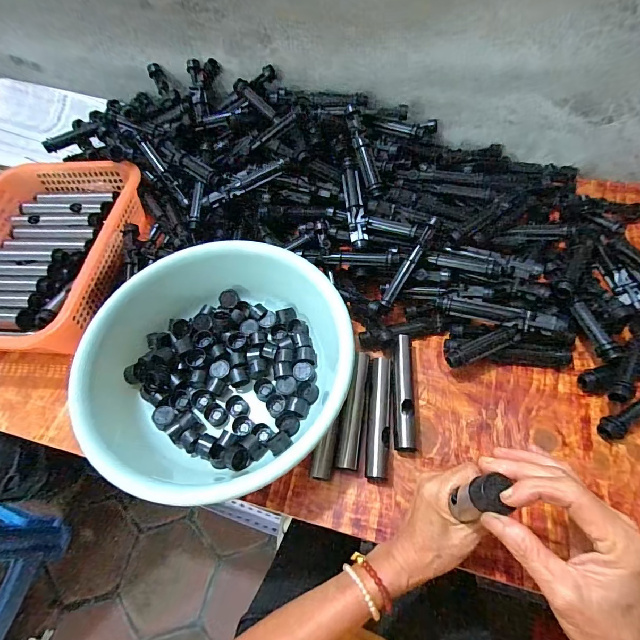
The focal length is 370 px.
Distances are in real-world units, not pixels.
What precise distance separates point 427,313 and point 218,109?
498 mm

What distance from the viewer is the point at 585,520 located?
21.8 centimetres

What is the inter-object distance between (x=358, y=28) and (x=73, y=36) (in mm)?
491

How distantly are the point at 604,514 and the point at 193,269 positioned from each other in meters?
0.451

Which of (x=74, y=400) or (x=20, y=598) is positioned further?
(x=20, y=598)

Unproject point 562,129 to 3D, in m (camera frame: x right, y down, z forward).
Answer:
(0.372, -0.291, 0.568)

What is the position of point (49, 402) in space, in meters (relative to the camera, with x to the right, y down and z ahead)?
(-0.355, 0.108, 0.485)

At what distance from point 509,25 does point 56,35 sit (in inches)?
28.52

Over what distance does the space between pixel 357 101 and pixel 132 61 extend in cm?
40.5

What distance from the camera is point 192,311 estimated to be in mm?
507

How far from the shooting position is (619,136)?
556 mm

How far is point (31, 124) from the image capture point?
0.687 m

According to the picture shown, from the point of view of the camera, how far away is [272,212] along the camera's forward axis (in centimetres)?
56.3

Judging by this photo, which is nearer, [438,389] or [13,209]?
[438,389]

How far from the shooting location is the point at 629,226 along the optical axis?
0.556 m

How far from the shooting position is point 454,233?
491 mm

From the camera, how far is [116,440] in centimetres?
39.7

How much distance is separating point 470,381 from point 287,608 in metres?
0.308

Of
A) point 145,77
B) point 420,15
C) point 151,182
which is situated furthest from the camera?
point 145,77

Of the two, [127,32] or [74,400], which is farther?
[127,32]

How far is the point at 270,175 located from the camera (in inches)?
21.87

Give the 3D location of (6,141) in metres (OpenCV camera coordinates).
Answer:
(-0.560, -0.320, 0.661)

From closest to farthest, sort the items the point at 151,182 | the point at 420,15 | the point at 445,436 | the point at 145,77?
the point at 445,436, the point at 420,15, the point at 151,182, the point at 145,77
